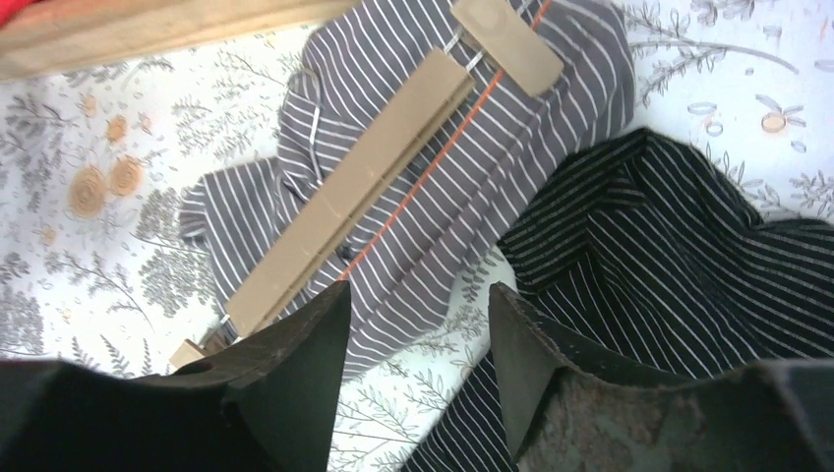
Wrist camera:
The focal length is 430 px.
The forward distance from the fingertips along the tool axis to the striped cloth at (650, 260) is 3.2 centimetres.
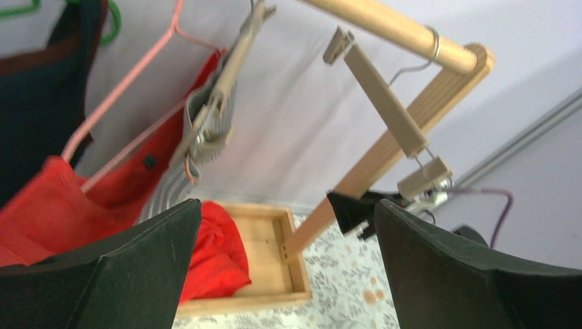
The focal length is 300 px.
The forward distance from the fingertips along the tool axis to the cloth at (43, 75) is 19.9 centimetres.
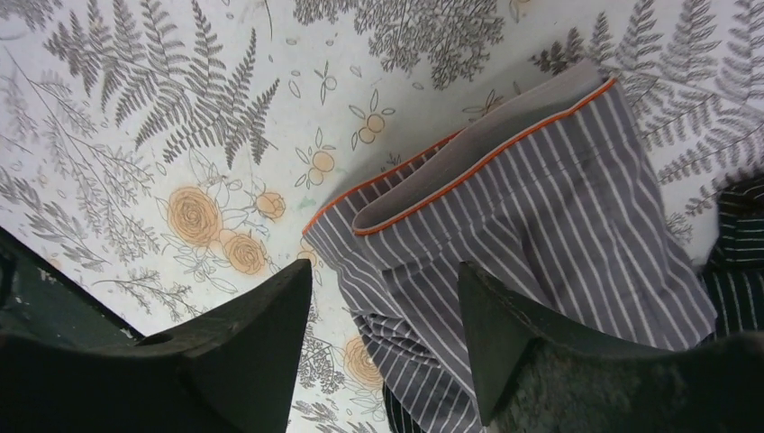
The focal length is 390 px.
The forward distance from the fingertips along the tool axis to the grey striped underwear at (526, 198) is 3.5 centimetres.
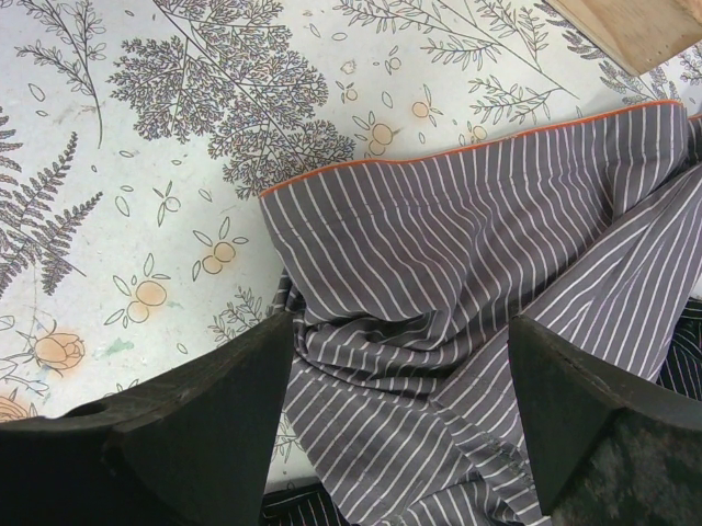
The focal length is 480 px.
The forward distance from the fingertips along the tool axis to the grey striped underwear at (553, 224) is 8.9 centimetres.
